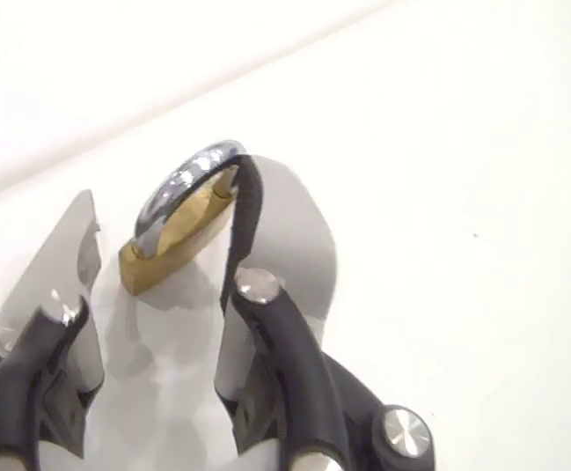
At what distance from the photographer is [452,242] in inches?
7.69

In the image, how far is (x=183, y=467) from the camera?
131 millimetres

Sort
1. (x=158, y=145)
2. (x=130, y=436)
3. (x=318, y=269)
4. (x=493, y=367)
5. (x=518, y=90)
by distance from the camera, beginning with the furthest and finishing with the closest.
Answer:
(x=518, y=90)
(x=493, y=367)
(x=158, y=145)
(x=130, y=436)
(x=318, y=269)

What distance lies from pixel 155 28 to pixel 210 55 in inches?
1.07

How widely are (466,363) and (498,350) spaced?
0.016 meters

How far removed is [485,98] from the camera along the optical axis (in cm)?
23.1

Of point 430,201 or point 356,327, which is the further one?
point 430,201

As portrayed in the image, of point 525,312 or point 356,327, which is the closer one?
point 356,327

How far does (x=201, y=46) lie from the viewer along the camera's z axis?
176 mm

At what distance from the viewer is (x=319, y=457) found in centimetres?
6.6

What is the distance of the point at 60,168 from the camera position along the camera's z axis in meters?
0.139

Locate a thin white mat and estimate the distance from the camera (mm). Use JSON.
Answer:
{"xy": [109, 16], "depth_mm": 164}

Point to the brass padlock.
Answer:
(176,241)

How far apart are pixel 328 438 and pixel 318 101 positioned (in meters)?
0.153

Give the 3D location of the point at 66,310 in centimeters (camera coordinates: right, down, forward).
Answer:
(-3.8, 1.4, 6.8)

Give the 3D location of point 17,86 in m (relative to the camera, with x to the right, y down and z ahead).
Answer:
(-0.102, -0.057, 0.140)

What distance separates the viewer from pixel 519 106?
23.9 centimetres

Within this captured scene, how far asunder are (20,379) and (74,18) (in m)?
0.157

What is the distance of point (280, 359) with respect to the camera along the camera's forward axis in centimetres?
7.3
